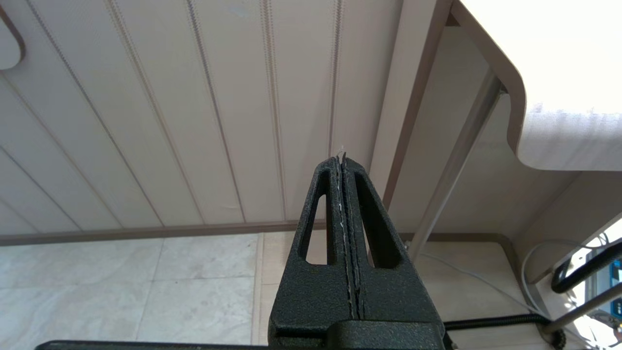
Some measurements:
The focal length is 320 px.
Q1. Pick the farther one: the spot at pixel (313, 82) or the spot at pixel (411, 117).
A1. The spot at pixel (313, 82).

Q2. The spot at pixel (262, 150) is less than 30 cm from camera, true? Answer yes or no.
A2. No.

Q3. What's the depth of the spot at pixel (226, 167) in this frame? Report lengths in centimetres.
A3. Approximately 80.2 cm.

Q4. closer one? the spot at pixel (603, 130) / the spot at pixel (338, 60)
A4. The spot at pixel (603, 130).

